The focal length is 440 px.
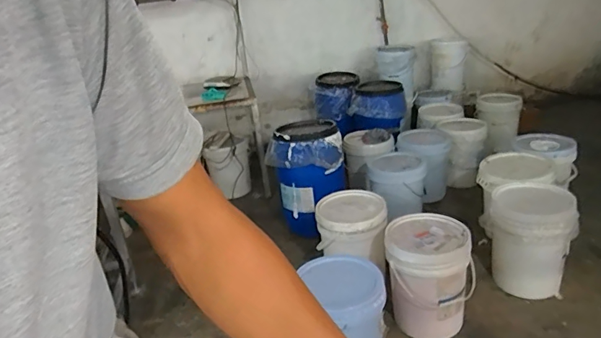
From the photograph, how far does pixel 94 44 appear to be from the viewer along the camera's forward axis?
250mm

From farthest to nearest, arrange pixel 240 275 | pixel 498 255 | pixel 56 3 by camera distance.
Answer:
pixel 498 255
pixel 240 275
pixel 56 3

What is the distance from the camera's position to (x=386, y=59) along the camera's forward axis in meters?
2.74

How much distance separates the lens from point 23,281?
0.781ft

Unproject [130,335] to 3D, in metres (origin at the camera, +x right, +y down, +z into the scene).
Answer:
(-0.203, 0.199, 0.519)

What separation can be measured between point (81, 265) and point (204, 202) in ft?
0.34

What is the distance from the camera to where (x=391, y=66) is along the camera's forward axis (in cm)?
273.8

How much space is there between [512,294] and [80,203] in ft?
5.51

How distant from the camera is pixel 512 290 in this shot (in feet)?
5.24

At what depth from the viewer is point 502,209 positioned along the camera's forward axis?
5.057 feet

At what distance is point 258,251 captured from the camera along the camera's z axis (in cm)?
36.1

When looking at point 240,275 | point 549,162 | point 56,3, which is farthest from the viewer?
point 549,162

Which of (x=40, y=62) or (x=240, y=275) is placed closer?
(x=40, y=62)

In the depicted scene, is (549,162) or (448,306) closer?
(448,306)

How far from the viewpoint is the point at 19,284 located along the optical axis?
0.778 feet

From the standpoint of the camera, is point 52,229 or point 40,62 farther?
point 52,229

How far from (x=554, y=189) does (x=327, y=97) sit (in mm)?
1507

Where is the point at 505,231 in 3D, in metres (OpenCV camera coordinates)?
(0.709, 0.218, 1.508)

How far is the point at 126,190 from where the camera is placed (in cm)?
30.4

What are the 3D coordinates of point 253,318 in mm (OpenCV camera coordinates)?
(-37, 118, 344)

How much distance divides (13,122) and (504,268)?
1683mm

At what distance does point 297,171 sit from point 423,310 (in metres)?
0.80

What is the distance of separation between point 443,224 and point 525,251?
0.948 feet
